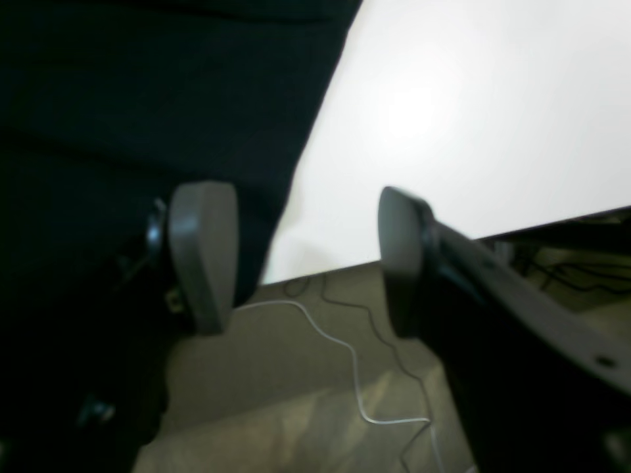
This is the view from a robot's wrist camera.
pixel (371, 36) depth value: 15.4 cm
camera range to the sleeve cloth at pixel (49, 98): 11.9 cm
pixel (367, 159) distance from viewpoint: 15.8 cm
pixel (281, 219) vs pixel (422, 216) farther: Pixel (281, 219)
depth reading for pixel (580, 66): 18.7 cm
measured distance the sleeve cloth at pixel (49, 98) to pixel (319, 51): 9.9 cm
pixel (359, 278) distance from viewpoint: 97.3 cm
